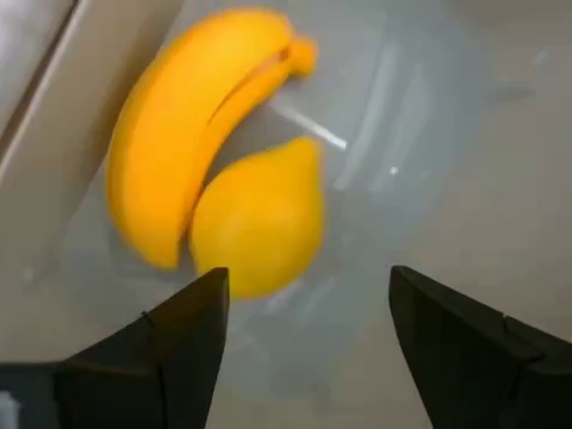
Q1. wrist cam says up or down from the gripper's centerline for the yellow lemon?
A1. Up.

Q2. up or down in the picture so the gripper points at the curved yellow banana
A2. Up.

Q3. Is the curved yellow banana found on the right side of the jaws from the camera's view? Reply YES or NO.
A3. NO.

Q4. Is the yellow lemon left or right of the robot hand?
A4. Left.

